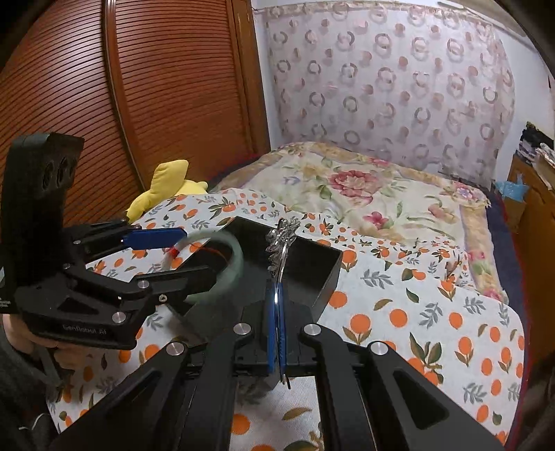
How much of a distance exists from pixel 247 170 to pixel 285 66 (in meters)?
1.43

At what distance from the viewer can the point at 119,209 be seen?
714 millimetres

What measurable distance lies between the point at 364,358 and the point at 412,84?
1.97 metres

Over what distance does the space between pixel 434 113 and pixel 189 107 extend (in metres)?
1.78

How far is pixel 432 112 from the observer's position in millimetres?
1185

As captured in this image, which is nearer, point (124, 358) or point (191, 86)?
point (124, 358)

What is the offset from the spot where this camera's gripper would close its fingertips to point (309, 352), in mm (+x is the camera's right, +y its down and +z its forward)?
(11, 8, -58)

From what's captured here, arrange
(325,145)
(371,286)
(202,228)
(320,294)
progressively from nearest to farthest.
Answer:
(320,294) < (371,286) < (202,228) < (325,145)

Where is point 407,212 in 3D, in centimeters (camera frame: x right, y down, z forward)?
(53.7, -8.9, 75.7)

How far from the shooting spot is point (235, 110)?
1.05m

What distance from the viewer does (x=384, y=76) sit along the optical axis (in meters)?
1.23

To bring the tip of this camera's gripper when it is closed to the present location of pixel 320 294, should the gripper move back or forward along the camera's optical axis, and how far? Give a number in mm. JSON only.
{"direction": "forward", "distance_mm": 29}

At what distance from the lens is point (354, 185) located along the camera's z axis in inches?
37.24

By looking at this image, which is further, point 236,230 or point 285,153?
point 285,153

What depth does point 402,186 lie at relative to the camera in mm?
907

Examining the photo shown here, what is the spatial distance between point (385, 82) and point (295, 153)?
1.13 meters

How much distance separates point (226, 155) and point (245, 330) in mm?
1174

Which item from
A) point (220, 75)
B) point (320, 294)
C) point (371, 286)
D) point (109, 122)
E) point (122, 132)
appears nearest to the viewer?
point (320, 294)

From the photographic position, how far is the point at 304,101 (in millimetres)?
1774

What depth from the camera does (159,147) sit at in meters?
0.76

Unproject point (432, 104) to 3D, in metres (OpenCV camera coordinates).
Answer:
(1.268, -1.051, 1.146)

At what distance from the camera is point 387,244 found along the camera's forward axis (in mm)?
598

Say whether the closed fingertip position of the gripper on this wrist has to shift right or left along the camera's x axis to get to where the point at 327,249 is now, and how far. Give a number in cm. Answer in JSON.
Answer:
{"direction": "right", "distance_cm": 4.6}

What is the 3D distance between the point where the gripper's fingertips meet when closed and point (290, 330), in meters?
0.05

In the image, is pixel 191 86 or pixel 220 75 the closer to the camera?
pixel 191 86

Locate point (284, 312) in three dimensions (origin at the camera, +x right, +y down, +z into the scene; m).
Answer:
(0.004, 0.036, 0.093)

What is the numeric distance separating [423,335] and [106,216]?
99.6 cm
